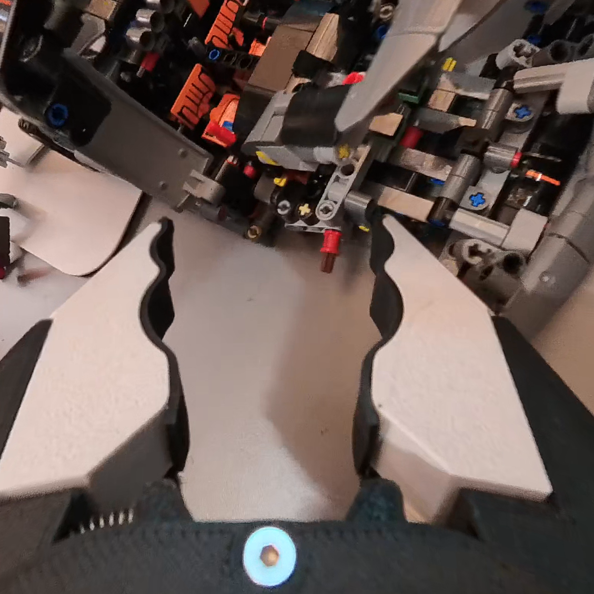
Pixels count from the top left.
Tell me how far into the scene the spot at (0, 381) sits, measured from the camera.
The spot at (0, 381) appears at a camera distance of 0.074 metres.

Is the spot at (409, 275) out past 0.05 metres from the camera?
yes

whats closer to the camera the spot at (233, 319) or the spot at (416, 126)
Depth-wise, of the spot at (233, 319) and the spot at (416, 126), the nearer is the spot at (416, 126).

